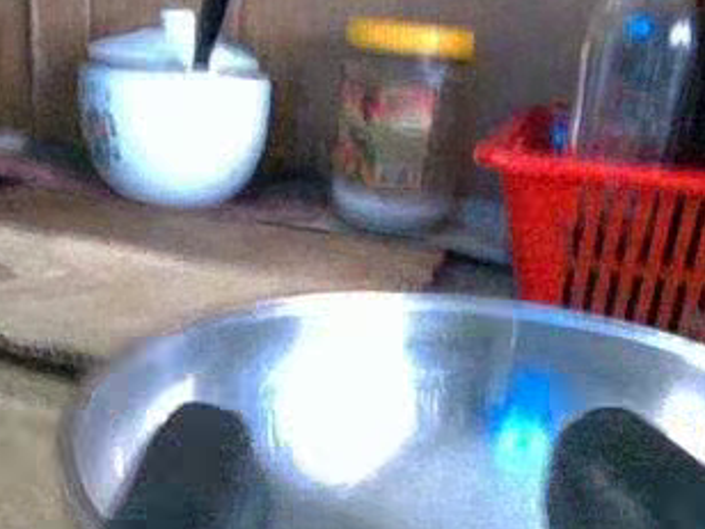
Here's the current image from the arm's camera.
The breadth of the yellow-lidded jar near (404, 143) is about 0.072 m.
Of the shiny steel bowl near (408, 417) and the yellow-lidded jar near (404, 143), the camera is farther from the yellow-lidded jar.
The physical length of the yellow-lidded jar near (404, 143) comes to roughly 0.114 m.
